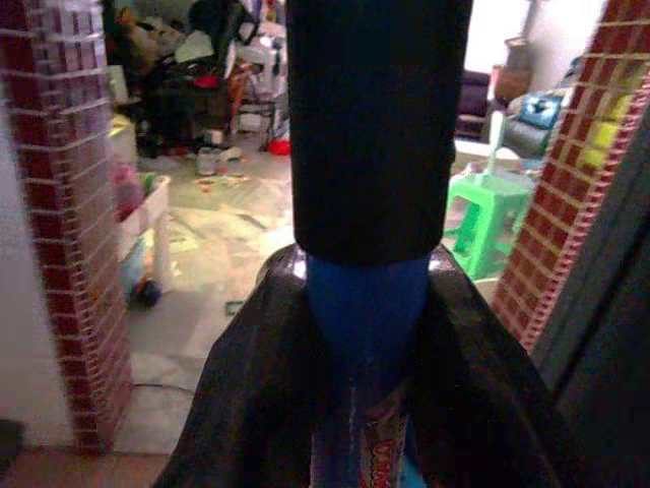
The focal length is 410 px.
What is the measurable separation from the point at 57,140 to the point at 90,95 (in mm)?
121

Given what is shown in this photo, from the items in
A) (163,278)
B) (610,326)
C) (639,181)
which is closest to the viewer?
(639,181)

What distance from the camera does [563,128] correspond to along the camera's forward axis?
2.660ft

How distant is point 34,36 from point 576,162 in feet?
2.887

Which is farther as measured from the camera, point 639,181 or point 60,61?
point 639,181

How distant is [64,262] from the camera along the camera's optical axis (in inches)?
26.34

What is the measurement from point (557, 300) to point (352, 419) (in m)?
0.852

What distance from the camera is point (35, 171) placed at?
60.2cm

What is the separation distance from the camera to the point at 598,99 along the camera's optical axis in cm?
72.3

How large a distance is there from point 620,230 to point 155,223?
3.804 feet

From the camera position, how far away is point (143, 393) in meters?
1.012

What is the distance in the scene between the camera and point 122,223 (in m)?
0.947

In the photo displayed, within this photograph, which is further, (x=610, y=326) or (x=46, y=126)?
(x=610, y=326)

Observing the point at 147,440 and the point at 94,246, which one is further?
the point at 147,440

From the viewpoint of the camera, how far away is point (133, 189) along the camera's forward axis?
1.008 metres

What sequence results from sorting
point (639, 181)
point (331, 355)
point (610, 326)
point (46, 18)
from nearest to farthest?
1. point (331, 355)
2. point (46, 18)
3. point (639, 181)
4. point (610, 326)

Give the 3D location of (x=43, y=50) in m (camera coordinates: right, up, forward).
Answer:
(-0.364, 0.245, 0.535)

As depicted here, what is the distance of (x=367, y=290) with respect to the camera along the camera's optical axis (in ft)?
0.202

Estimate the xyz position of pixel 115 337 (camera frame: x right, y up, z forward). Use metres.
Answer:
(-0.437, -0.204, 0.860)

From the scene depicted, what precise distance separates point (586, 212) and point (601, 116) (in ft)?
0.553

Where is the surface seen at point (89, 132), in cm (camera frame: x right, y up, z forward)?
(-38.2, 17.4, 67.0)

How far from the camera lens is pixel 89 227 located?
0.699 m

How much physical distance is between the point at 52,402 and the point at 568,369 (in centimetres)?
105.8
